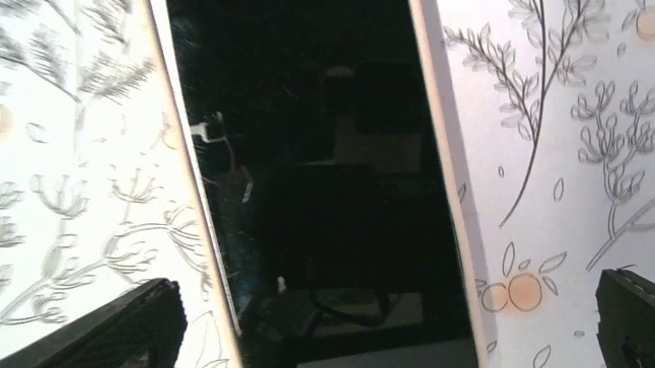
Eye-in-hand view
Prompt: Per the end effector's camera, does it need to go up or down to point at the cream phone case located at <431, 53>?
Response: Up

Prompt: How far does the cream phone case sit to either side of the jaws?
Response: Right by 1.1 cm

Prompt: Measured only along the gripper's pointing direction, how far away from the fingertips is the cream phone case?
Response: 6.1 cm

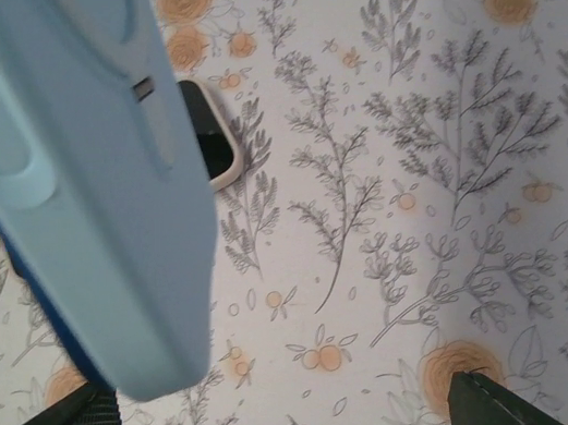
Prompt: Per the end effector's camera, does it need to go up or down to point at the light blue case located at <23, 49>?
Response: Up

Prompt: How far does the phone located at <222, 157> sit to either side of the jaws?
Response: Left by 3.8 cm

Prompt: Measured only along the gripper's pointing direction, how far away from the fingertips is the phone located at <222, 157>?
Response: 18.8 cm

